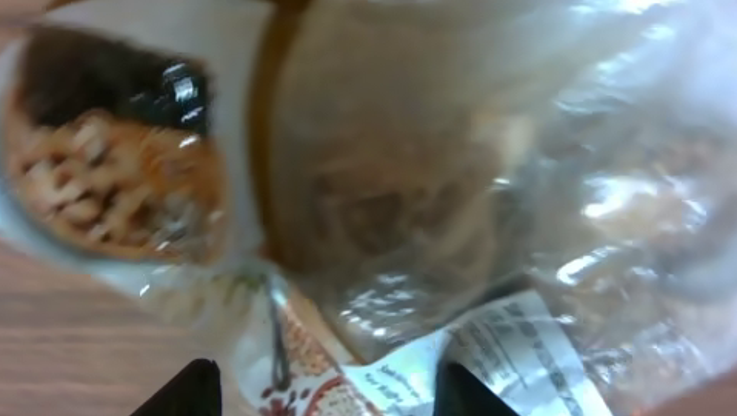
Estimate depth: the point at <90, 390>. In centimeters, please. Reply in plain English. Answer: The estimated depth of the point at <90, 390> from the camera is 13.6 centimetres.
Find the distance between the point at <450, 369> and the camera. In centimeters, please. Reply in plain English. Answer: The point at <450, 369> appears at a camera distance of 9.0 centimetres.
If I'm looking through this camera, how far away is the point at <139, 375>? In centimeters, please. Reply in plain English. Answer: In camera coordinates, the point at <139, 375> has a depth of 13.3 centimetres.
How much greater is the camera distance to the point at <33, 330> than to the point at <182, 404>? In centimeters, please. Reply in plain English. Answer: The extra depth of the point at <33, 330> over the point at <182, 404> is 5.4 centimetres.
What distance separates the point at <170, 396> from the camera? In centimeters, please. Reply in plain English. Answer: Measured from the camera, the point at <170, 396> is 7.4 centimetres away.
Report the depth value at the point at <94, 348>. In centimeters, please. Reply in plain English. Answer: The image puts the point at <94, 348> at a depth of 12.9 centimetres.
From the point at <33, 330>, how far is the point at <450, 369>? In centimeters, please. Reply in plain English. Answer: The straight-line distance between the point at <33, 330> and the point at <450, 369> is 11.0 centimetres.
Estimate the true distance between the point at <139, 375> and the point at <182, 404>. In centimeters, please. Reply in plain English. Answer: From the point at <139, 375> to the point at <182, 404> it is 7.2 centimetres.
